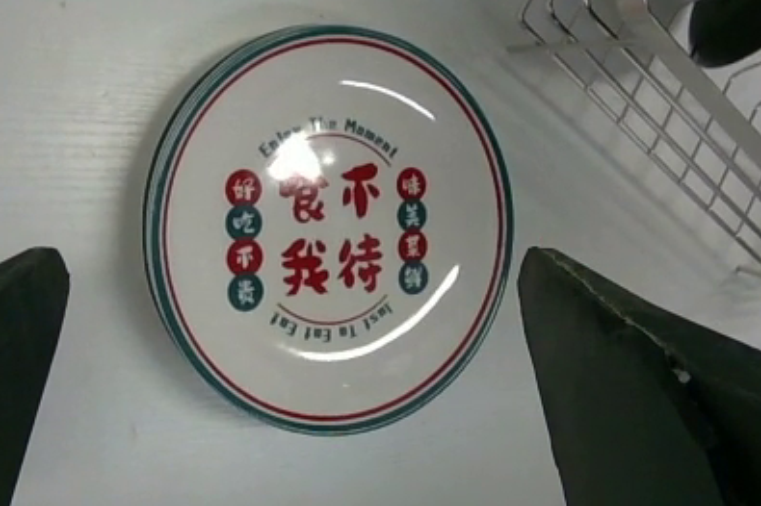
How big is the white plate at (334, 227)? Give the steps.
True span ~ 17.3 cm
Opposite edges: (328, 27), (328, 431)
Span in the image = 431 - 27 = 404 px
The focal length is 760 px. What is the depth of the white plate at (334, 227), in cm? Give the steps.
Distance from the camera = focal length * true span / span in the image = 760 * 17.3 / 404 = 32.5 cm
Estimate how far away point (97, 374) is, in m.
0.30
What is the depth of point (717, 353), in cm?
9.0
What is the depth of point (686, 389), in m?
0.08
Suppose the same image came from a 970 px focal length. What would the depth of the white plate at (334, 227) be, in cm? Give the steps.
Distance from the camera = focal length * true span / span in the image = 970 * 17.3 / 404 = 41.5 cm
